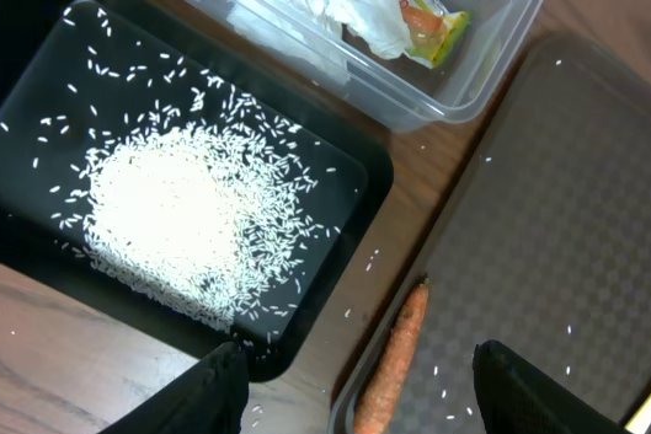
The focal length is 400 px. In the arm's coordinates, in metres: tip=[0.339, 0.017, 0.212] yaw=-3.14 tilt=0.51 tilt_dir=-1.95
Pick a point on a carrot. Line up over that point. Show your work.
Carrot: at (377, 403)
Where the gripper would land: (298, 268)
Error right in the picture ≈ 0.057 m
Error up in the picture ≈ -0.099 m
Picture right, in the arm's axes = (cos(yaw), sin(yaw)) = (cos(-3.14), sin(-3.14)) = (-1.000, -0.002)
Picture up, in the arm's axes = (-sin(yaw), cos(yaw)) = (0.002, -1.000)
Move = error right × picture right + error up × picture up = 0.057 × (-1.000, -0.002) + (-0.099) × (0.002, -1.000) = (-0.057, 0.099) m
Target = tip + move = (0.339, 0.017) + (-0.057, 0.099) = (0.282, 0.116) m
Distance to move = √((-0.057)² + 0.099²) = 0.114 m
Lined up before the move (within 0.02 m)? 0.114 ≥ 0.02, so no
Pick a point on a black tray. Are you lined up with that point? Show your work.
Black tray: at (16, 92)
Where the gripper would land: (298, 268)
Error right in the picture ≈ -0.196 m
Error up in the picture ≈ 0.122 m
Picture right, in the arm's axes = (cos(yaw), sin(yaw)) = (cos(-3.14), sin(-3.14)) = (-1.000, -0.002)
Picture up, in the arm's axes = (-sin(yaw), cos(yaw)) = (0.002, -1.000)
Move = error right × picture right + error up × picture up = -0.196 × (-1.000, -0.002) + 0.122 × (0.002, -1.000) = (0.196, -0.122) m
Target = tip + move = (0.339, 0.017) + (0.196, -0.122) = (0.535, -0.105) m
Distance to move = √(0.196² + (-0.122)²) = 0.231 m
Lined up (within 0.02 m)? 0.231 ≥ 0.02, so no
